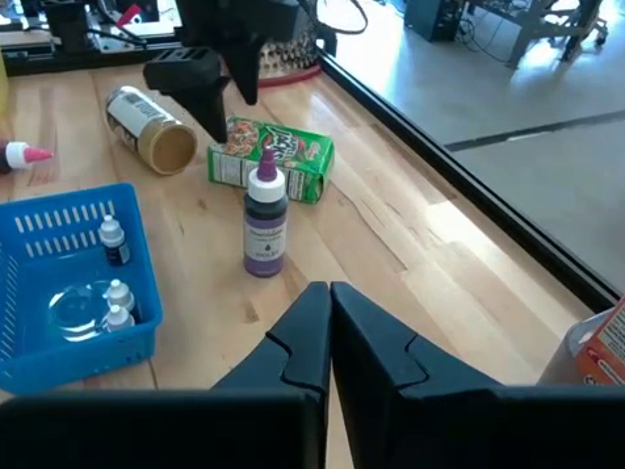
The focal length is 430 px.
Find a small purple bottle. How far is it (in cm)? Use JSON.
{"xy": [265, 200], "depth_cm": 31.8}
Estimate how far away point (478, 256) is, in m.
0.409
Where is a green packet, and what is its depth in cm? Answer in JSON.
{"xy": [303, 149], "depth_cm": 45.4}
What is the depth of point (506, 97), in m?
2.676
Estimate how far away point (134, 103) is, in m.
0.463
